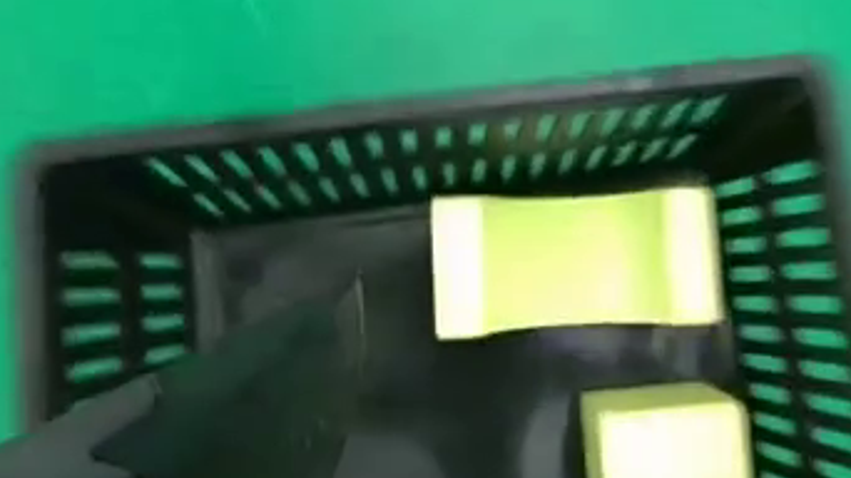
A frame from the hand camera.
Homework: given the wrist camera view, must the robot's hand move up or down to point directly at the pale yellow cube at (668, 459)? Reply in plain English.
Down from the camera's view.
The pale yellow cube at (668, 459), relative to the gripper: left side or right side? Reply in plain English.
Should be right.
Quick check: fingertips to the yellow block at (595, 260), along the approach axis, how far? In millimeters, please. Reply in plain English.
The yellow block at (595, 260): 56 mm.
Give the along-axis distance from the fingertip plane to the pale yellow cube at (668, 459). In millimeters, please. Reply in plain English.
Estimated 26 mm.
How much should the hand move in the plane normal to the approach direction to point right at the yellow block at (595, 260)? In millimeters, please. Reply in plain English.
Move the gripper 1 mm right and 21 mm down.
